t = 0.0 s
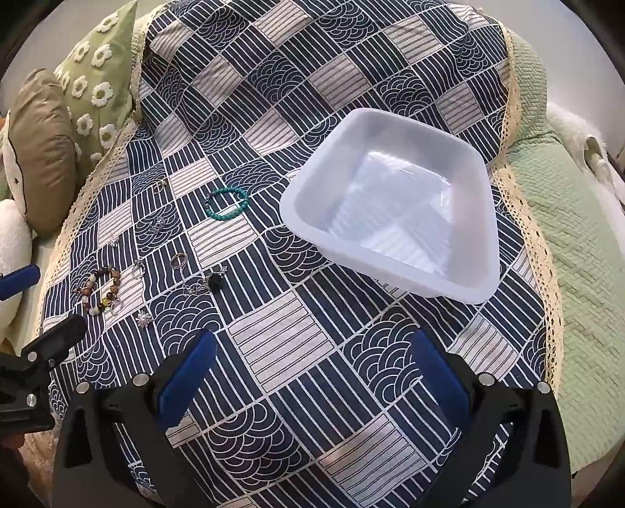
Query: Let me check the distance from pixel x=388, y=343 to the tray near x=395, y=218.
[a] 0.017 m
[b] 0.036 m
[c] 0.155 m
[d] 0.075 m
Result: c
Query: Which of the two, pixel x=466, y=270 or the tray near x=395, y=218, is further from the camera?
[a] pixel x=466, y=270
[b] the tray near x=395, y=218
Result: b
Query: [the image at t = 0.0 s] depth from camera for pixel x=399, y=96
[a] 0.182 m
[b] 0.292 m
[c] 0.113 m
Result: b
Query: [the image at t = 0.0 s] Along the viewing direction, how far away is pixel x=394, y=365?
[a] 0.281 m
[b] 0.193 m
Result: b
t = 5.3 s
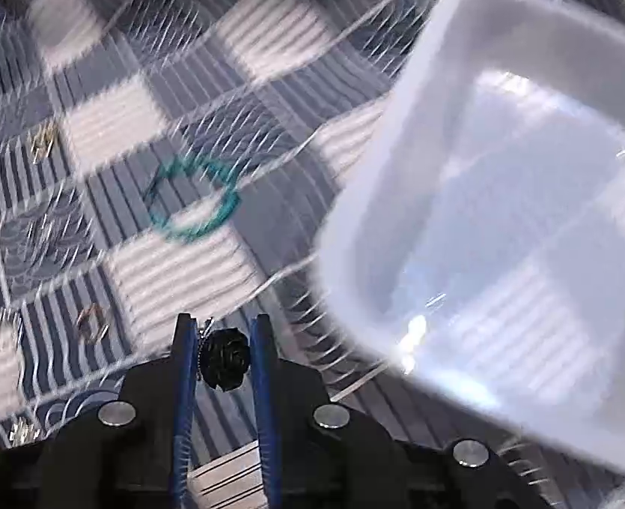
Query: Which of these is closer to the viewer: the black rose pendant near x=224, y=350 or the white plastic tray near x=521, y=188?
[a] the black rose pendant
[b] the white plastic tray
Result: a
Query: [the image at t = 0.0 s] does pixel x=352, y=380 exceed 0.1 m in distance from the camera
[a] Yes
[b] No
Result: a
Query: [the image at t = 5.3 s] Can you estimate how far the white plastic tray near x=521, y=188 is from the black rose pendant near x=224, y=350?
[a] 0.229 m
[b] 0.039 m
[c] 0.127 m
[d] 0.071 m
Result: a
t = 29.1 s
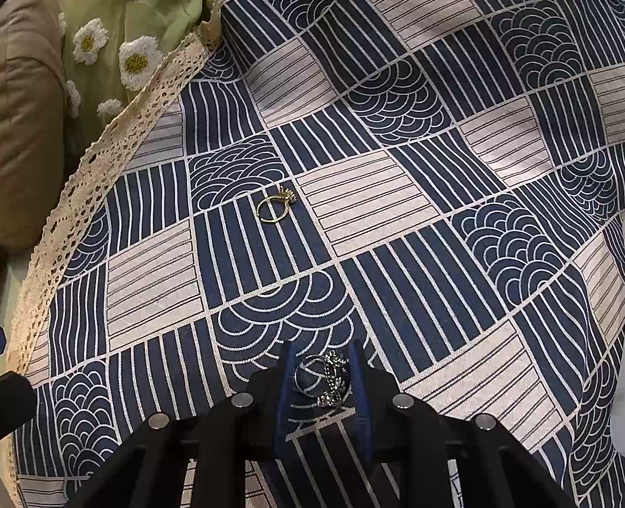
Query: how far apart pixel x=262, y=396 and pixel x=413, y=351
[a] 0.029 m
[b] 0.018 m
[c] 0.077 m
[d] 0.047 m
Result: c
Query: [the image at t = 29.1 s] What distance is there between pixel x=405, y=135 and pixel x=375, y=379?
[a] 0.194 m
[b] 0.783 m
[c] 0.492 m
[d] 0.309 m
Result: a
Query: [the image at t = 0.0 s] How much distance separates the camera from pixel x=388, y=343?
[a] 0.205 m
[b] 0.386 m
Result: a
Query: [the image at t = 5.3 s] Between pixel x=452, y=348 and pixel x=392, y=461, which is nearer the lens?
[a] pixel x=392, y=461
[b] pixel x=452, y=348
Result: a
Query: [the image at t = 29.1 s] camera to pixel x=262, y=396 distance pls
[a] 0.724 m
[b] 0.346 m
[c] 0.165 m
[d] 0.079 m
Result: d
